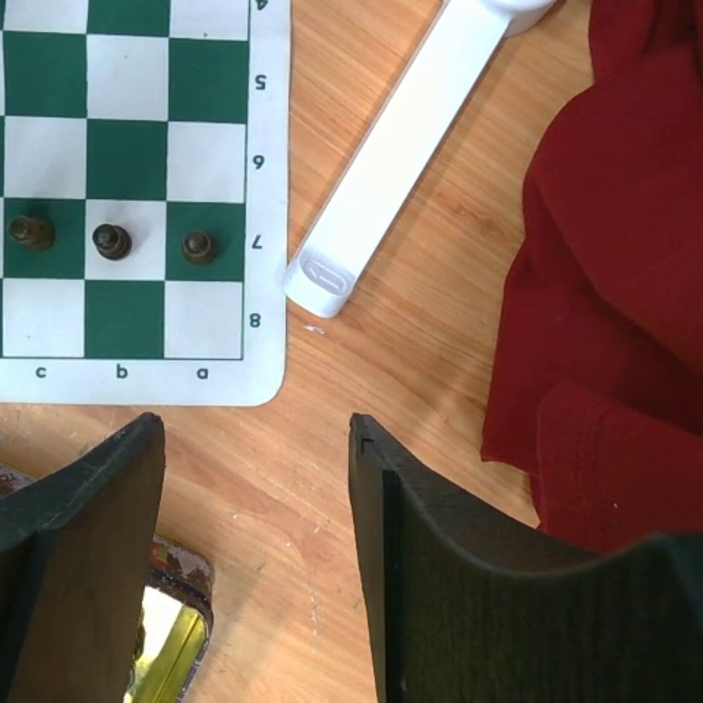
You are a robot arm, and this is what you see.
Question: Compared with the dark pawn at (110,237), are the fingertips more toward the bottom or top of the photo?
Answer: The fingertips are nearer the bottom of the photo than the dark pawn at (110,237).

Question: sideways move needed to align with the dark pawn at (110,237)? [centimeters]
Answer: Best guess: 6.7 cm to the left.

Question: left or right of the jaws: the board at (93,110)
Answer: Left, judging by the image.

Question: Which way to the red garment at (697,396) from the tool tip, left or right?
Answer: I'm going with right.

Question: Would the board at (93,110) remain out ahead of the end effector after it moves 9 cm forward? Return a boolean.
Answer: True

